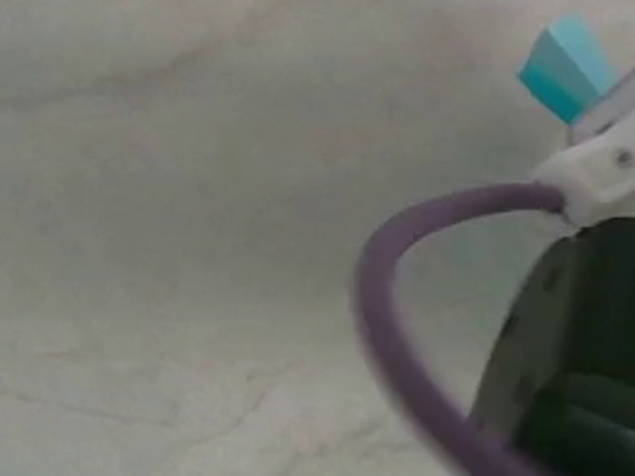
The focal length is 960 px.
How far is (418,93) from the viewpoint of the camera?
0.481m

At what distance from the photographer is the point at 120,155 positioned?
0.408 m

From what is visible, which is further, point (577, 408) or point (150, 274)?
point (150, 274)

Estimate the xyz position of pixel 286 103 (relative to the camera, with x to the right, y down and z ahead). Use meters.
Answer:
(-0.014, -0.063, 0.448)

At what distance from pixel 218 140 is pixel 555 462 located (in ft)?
0.896

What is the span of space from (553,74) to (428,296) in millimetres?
115

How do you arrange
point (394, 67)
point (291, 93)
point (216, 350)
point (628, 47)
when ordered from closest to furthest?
1. point (216, 350)
2. point (291, 93)
3. point (394, 67)
4. point (628, 47)

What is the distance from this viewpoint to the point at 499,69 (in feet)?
1.666

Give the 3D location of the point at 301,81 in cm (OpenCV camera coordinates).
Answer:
(-0.7, -7.5, 45.6)

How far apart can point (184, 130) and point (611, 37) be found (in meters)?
0.277

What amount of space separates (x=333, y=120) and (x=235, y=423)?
15.1 cm

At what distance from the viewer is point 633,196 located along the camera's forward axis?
0.271 metres

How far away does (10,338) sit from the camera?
36.5 cm

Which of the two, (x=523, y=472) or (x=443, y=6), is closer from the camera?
(x=523, y=472)

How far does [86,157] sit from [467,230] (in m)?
0.179

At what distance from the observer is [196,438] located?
0.377 meters

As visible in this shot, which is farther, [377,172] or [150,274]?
[377,172]

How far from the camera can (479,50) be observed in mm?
509

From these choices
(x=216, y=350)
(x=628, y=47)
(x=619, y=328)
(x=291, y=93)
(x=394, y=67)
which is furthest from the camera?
(x=628, y=47)

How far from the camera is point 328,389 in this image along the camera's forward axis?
1.326 ft

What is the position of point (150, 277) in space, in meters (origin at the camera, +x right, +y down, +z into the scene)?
(-0.066, 0.015, 0.393)

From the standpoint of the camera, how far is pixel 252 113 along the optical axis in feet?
1.442
